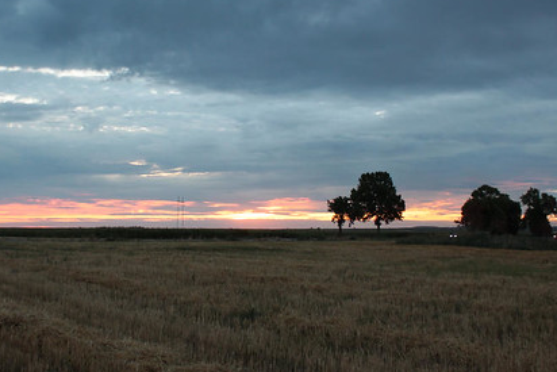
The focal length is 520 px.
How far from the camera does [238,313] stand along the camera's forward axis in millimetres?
13126

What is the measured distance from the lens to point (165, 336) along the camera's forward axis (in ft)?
33.8

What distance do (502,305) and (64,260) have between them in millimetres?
22386

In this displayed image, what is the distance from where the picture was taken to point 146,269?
22922mm

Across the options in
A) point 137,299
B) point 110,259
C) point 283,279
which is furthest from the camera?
point 110,259

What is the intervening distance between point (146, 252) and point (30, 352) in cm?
3150

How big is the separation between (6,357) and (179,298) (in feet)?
24.3

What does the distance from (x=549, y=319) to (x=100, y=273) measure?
15.9 m

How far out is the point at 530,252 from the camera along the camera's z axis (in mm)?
49438

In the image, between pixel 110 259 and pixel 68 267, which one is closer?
pixel 68 267

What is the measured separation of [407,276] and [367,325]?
12023 millimetres

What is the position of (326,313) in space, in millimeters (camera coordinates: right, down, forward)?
(1194, 3231, 13462)

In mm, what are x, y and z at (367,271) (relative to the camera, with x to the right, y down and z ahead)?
(4195, 4079, 25411)

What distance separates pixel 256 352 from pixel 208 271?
14015 millimetres

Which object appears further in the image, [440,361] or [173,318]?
[173,318]

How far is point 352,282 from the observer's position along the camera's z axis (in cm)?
2011

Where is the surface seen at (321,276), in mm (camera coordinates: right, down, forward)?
(1733, 3773, 21963)

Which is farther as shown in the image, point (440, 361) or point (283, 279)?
point (283, 279)

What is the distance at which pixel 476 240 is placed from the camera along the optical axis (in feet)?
213

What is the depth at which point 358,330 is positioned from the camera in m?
11.1

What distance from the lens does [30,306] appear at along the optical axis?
12.6 m

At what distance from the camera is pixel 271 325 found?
1184cm

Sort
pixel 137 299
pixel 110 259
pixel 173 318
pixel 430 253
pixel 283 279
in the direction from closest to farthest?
pixel 173 318 < pixel 137 299 < pixel 283 279 < pixel 110 259 < pixel 430 253
